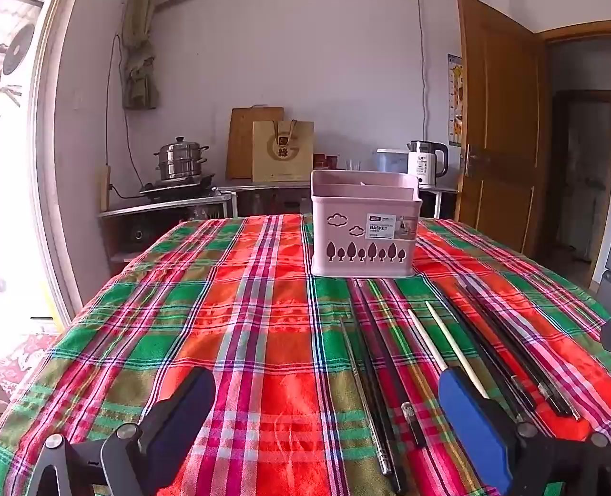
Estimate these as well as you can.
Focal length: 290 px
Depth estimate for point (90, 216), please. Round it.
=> 1.16 m
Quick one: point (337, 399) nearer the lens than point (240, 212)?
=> yes
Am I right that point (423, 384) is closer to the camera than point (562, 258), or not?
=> yes
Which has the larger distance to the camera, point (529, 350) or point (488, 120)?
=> point (488, 120)
